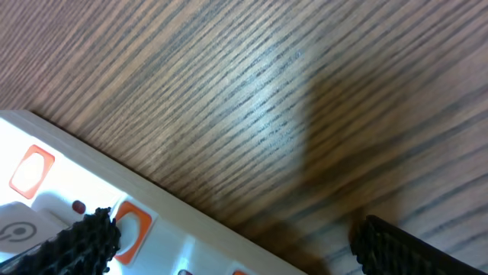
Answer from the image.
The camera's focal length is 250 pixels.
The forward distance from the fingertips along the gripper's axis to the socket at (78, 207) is 1.1 centimeters.
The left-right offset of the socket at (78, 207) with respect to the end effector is 7.0 centimeters left.
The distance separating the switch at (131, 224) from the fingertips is 4.6 centimeters.
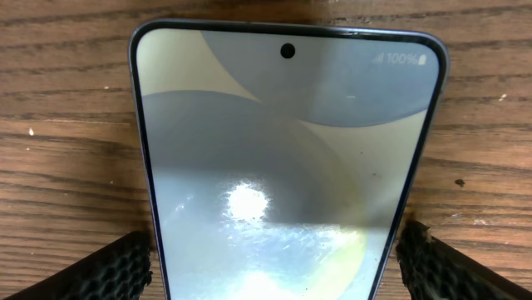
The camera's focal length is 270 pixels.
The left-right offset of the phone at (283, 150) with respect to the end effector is 0.6 centimeters right.
